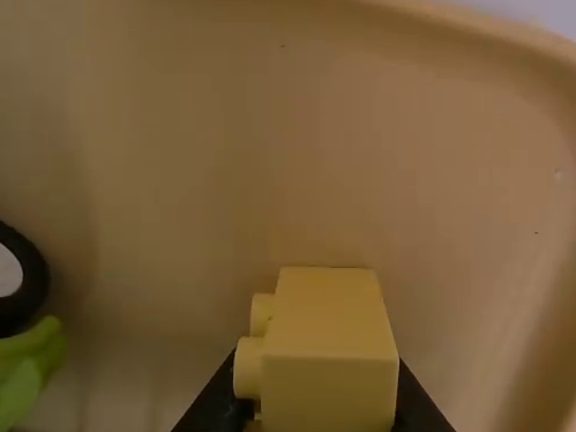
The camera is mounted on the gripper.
Q1. Straight-line distance, the spot at pixel column 366, row 315 to the black wheel at column 29, row 275? Give it in centimetres. Number only.
A1. 6.4

Q2. Using depth, how far is the spot at pixel column 269, row 217 from the spot at pixel column 200, row 59? Give it in centimetres. Number only.
A2. 3.1

Q3. The black wheel at column 29, row 275: less than 6 cm from camera?
A3. No

Q4. What's the range from the camera to the spot at pixel column 210, row 57? Give it in centimetres. Number only.
A4. 7.9

Q5. Estimate the true distance between the spot at pixel column 298, row 29 and the spot at pixel column 94, row 245. Give it in centimetres. Number only.
A5. 5.7

Q6. Please give distance of the spot at pixel column 210, row 57 from the spot at pixel column 296, row 154. Give it in centimetres. Number only.
A6. 2.3

Q7. How far is the spot at pixel column 269, row 217 from where the picture was taken? Give it in centimetres. Number only.
A7. 8.7

